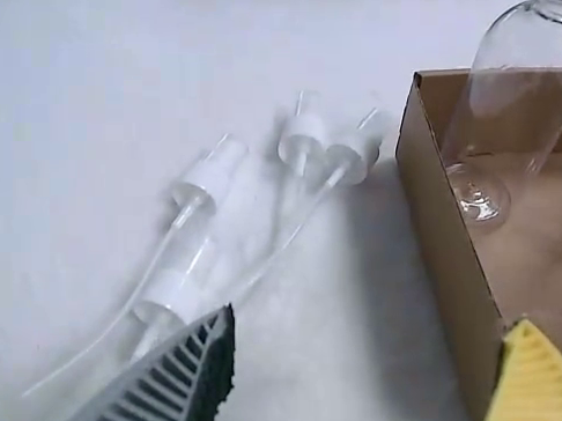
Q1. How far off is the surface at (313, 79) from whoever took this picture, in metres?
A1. 0.324 m

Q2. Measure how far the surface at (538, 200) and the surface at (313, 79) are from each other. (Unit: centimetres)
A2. 14.6 cm

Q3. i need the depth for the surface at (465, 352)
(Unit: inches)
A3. 7.6 in

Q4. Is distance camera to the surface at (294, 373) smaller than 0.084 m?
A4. no

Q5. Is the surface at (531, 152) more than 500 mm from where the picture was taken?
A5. no

